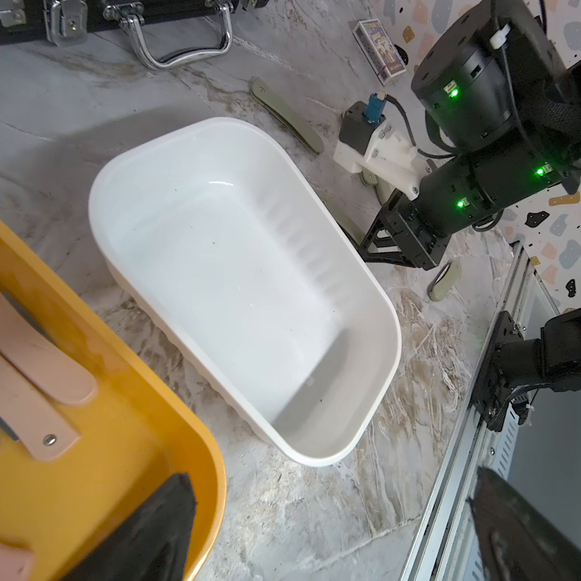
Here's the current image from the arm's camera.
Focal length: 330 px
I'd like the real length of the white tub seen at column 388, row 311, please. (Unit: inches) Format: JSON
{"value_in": 9.5}
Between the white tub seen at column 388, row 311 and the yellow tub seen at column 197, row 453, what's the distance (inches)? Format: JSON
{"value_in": 7.5}
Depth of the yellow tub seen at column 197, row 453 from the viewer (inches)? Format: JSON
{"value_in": 7.8}
